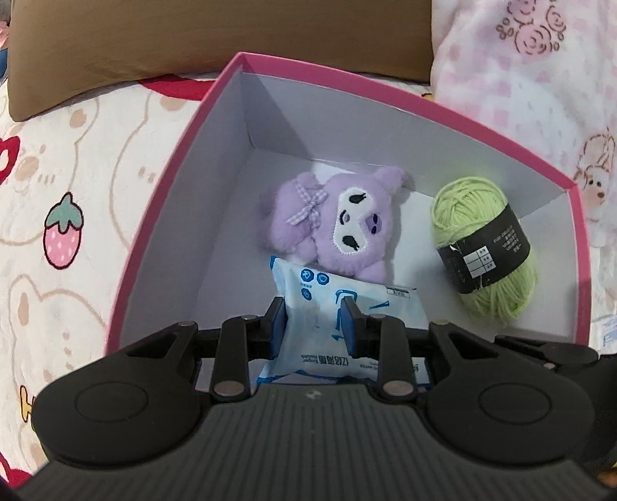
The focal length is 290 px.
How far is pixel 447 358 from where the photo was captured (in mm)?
69

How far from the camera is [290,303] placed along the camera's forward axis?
14.7 centimetres

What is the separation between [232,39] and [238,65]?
115 millimetres

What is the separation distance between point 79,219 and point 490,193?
0.37 meters

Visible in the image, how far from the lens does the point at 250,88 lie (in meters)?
0.18

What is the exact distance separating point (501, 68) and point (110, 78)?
1.337 ft

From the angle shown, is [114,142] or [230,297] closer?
[230,297]

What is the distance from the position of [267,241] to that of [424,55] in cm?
24.0

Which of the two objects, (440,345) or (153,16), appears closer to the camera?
(440,345)

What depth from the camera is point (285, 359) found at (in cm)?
13.6

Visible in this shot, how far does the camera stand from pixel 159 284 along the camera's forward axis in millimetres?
140

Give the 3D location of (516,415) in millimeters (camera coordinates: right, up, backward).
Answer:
(45, -39, -42)

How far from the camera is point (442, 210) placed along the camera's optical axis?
0.652 feet

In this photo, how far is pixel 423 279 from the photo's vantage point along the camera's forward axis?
23.4 cm

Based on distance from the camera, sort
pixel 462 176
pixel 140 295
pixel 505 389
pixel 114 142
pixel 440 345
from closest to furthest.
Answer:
pixel 505 389, pixel 440 345, pixel 140 295, pixel 462 176, pixel 114 142

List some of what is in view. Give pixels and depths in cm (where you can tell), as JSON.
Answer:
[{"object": "brown pillow", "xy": [192, 34], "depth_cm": 21.4}, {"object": "cream bedspread", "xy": [77, 192], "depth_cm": 22.6}, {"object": "open box", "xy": [216, 215], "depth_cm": 21.2}, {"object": "pink checked blanket", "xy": [540, 77]}, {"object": "pale blue wet wipes pack", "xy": [328, 289], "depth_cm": 15.9}, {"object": "purple plush toy", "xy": [339, 219], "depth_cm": 20.1}]

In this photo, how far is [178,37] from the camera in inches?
8.41

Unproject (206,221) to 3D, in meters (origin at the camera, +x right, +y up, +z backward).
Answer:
(-0.074, 0.011, -0.194)
